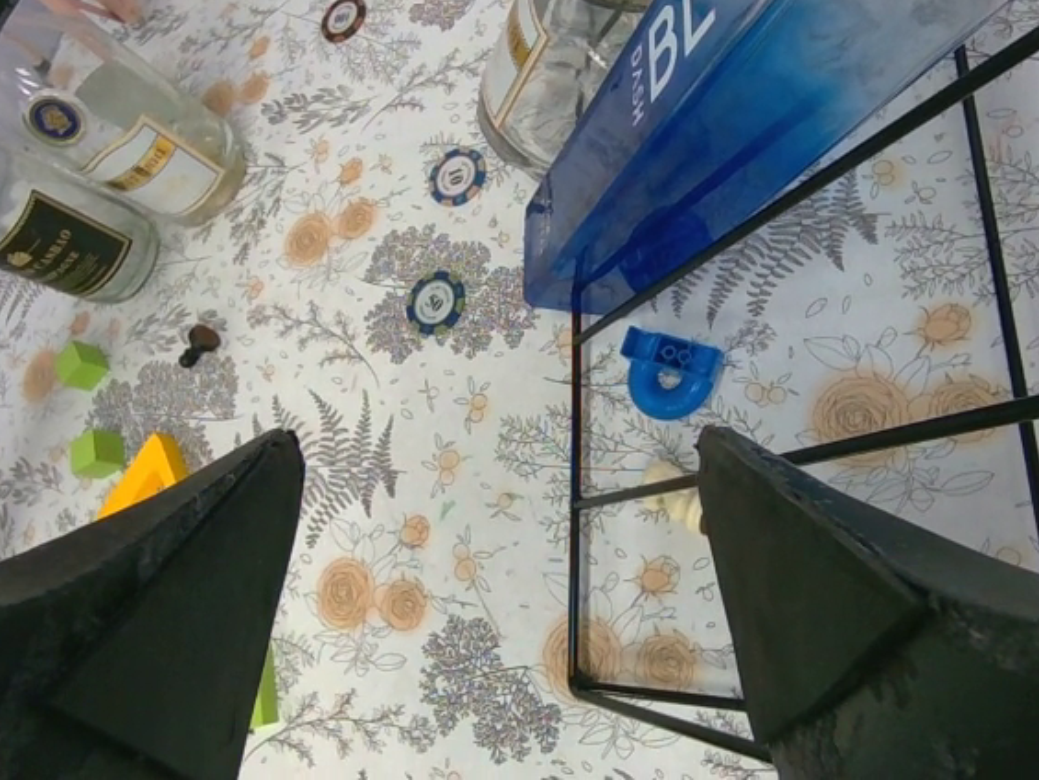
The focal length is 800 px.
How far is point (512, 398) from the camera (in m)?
0.44
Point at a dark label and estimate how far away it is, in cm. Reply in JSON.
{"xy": [57, 247], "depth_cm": 54.7}
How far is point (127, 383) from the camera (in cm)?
59.2
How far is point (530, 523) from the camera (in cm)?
41.4
